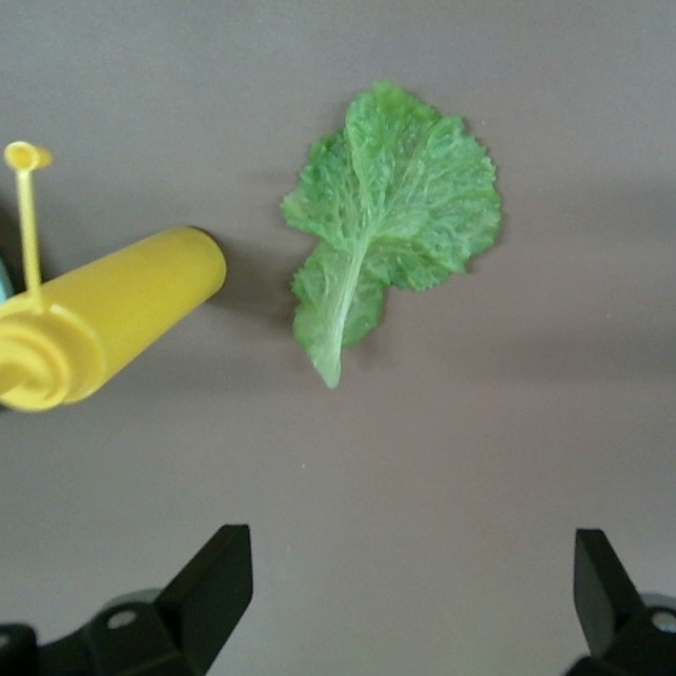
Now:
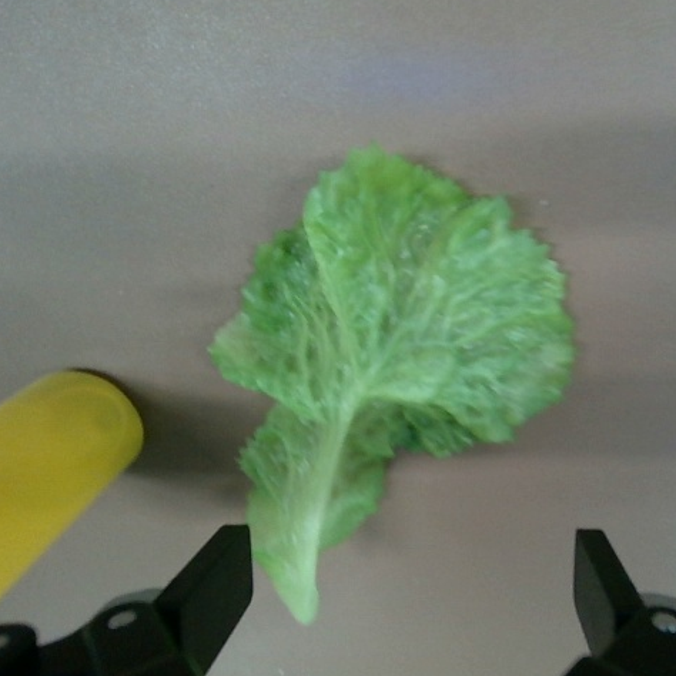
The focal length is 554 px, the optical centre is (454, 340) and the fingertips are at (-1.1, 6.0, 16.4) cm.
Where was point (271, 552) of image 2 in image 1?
[314, 337]
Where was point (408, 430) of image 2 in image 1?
[399, 271]
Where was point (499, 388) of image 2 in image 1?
[455, 235]
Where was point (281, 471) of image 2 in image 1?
[321, 285]
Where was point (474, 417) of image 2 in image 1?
[440, 251]
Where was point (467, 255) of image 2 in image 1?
[437, 149]
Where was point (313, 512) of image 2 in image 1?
[340, 310]
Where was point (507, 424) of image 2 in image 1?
[459, 258]
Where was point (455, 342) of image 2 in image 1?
[429, 205]
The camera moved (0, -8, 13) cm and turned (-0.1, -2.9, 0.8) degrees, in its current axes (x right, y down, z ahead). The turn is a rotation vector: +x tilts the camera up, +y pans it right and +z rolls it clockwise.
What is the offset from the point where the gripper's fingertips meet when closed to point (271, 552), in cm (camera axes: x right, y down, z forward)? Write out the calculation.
Same point in image 1: (314, 337)
Lens distortion: small
With the camera's turn undone = (314, 337) rotated by (0.1, 2.9, -0.8) degrees = (343, 338)
Disparity in y = 338 - 552 = -214 px
Pixels from centre = 338 - 340 = -2 px
Depth = (focal length * move down - pixels from centre * move ahead) / disparity = (554 * (-8) - (-2) * 13) / (-214) = (-4432 - (-26)) / (-214) = -4406 / (-214) = 20.6 cm
Right of the camera: about -6.9 cm
Down from the camera: about 8.0 cm
Offset = (right, down, depth) - fingertips = (-6.9, 8.0, 20.6) - (-1.1, 6.0, 16.4) = (-5.8, 2.0, 4.2) cm
Between the fingers? no
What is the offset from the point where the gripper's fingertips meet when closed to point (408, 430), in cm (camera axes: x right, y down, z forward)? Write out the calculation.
Same point in image 1: (399, 271)
Lens distortion: small
With the camera's turn undone = (399, 271) rotated by (0.1, 2.9, -0.8) degrees = (426, 271)
Disparity in y = 271 - 430 = -159 px
Pixels from centre = 271 - 340 = -69 px
Depth = (focal length * move down - pixels from centre * move ahead) / disparity = (554 * (-8) - (-69) * 13) / (-159) = (-4432 - (-897)) / (-159) = -3535 / (-159) = 22.2 cm
Right of the camera = (x - centre x) * depth / focal length = (408 - 454) * 22.2 / 554 = -1.8 cm
Down from the camera = (y - centre y) * depth / focal length = (430 - 340) * 22.2 / 554 = 3.6 cm
Offset = (right, down, depth) - fingertips = (-1.8, 3.6, 22.2) - (-1.1, 6.0, 16.4) = (-0.7, -2.4, 5.8) cm
Between the fingers? no
